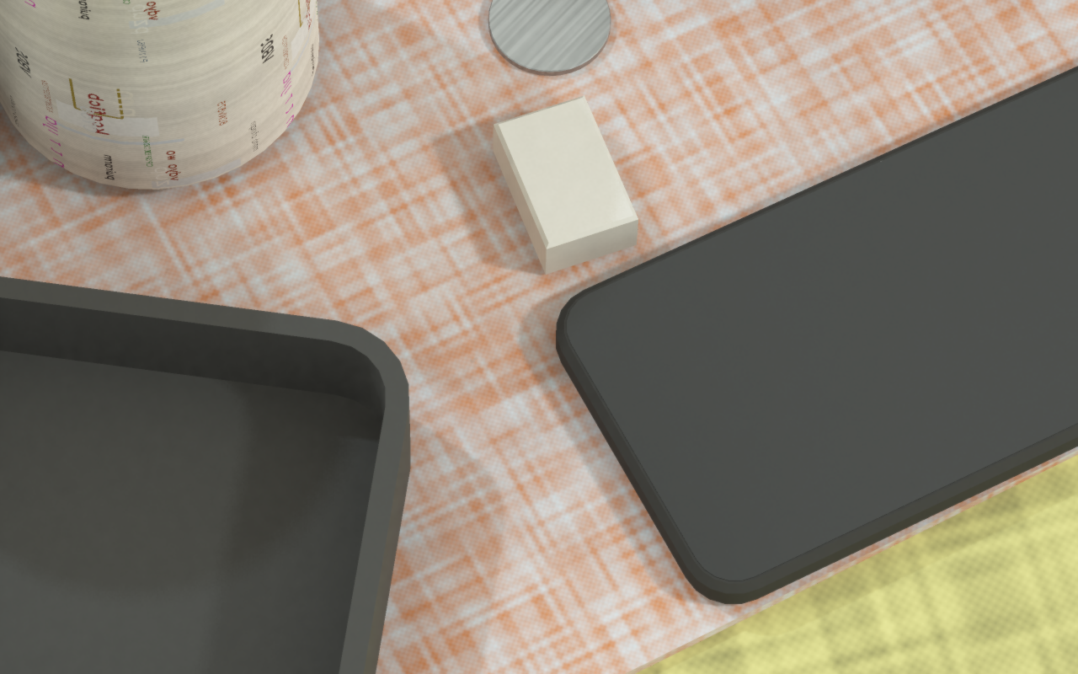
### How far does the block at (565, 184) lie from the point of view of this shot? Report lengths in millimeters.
823 millimeters.

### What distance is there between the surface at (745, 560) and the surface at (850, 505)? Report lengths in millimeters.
I'd say 24 millimeters.

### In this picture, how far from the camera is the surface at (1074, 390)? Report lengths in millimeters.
Close to 808 millimeters.

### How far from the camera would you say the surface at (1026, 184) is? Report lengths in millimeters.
The camera is 829 millimeters from the surface at (1026, 184).

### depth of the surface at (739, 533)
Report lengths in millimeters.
793 millimeters, roughly.

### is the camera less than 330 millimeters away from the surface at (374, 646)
no

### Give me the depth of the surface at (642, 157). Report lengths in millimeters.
840 millimeters or so.

